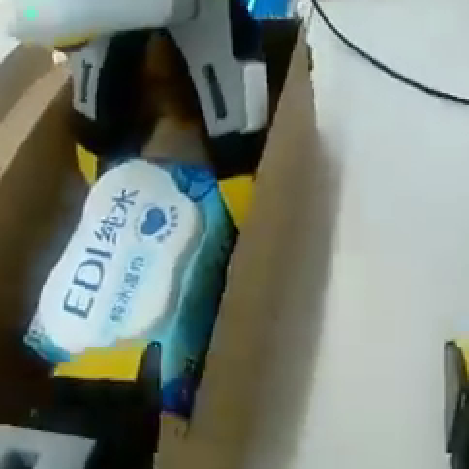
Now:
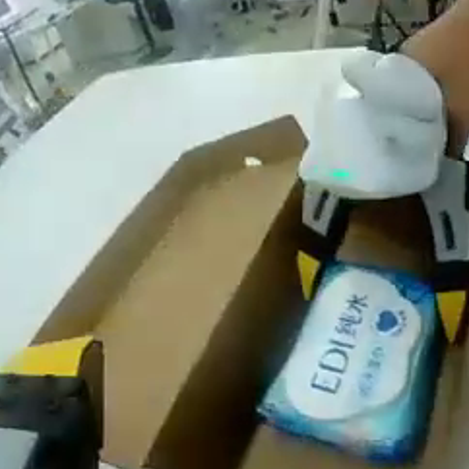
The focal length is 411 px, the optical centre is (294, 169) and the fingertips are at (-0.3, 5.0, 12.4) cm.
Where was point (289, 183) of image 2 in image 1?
[72, 72]
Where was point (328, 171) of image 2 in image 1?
[22, 20]
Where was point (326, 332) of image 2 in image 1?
[86, 239]
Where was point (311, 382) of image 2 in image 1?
[63, 304]
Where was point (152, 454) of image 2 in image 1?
out of view
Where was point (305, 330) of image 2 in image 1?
[71, 241]
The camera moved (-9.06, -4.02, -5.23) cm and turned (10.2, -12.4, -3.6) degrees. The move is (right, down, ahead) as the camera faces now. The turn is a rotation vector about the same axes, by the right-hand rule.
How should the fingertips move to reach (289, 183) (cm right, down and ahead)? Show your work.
In image 1: (72, 72)
Lens distortion: too large to triangulate
Estimated depth ≈ 34.3 cm
Right of the camera = (x - centre x) × depth / focal length = (289 - 294) × 34.3 / 411 = -0.4 cm
Down from the camera = (y - centre y) × depth / focal length = (183 - 169) × 34.3 / 411 = 1.2 cm
Offset = (right, down, depth) - fingertips = (-0.4, 1.2, 34.3) - (-0.3, 5.0, 12.4) = (-0.1, -3.8, 21.9) cm
Is that point where the fingertips would close? no
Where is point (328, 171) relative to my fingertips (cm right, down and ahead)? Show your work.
In image 1: (22, 20)
Lens distortion: too large to triangulate
Estimated depth ≈ 20.8 cm
Right of the camera = (x - centre x) × depth / focal length = (328 - 294) × 20.8 / 411 = 1.7 cm
Down from the camera = (y - centre y) × depth / focal length = (171 - 169) × 20.8 / 411 = 0.1 cm
Offset = (right, down, depth) - fingertips = (1.7, 0.1, 20.8) - (-0.3, 5.0, 12.4) = (2.0, -4.9, 8.4) cm
Is that point where the fingertips would close? no
